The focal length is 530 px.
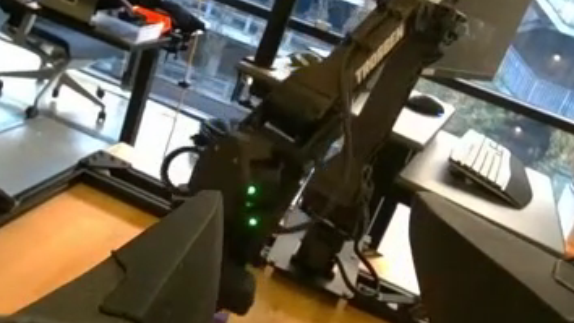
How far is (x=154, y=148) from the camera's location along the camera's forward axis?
2997 mm

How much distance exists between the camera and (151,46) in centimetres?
216.4

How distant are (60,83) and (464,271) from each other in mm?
3592

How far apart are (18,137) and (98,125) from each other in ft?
1.819

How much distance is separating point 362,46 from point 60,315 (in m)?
0.525

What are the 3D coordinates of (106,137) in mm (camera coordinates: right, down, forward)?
(-1110, -150, 3162)

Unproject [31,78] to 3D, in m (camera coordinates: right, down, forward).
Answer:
(-1.630, -0.527, 3.240)

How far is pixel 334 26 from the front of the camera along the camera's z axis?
3.346 metres

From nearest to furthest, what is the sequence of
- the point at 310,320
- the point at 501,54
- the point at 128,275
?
1. the point at 128,275
2. the point at 310,320
3. the point at 501,54

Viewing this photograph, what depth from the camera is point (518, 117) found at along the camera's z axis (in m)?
3.341

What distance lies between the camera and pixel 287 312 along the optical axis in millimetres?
673

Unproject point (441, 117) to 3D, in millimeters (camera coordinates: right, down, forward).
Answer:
(400, -115, 1369)

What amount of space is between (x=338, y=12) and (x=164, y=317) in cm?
341.2

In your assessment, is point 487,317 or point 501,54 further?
point 501,54

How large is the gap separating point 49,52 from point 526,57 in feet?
9.621

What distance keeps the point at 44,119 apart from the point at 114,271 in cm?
334.9

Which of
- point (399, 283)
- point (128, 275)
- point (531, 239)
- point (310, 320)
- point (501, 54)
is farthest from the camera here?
point (501, 54)

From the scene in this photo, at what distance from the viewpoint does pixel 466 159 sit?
125.5 cm

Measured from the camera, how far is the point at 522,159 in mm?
3393

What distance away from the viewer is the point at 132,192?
2.547 feet

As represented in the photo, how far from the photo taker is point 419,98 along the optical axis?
137.0cm

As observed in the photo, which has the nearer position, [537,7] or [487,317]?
[487,317]

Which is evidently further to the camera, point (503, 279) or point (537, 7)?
point (537, 7)
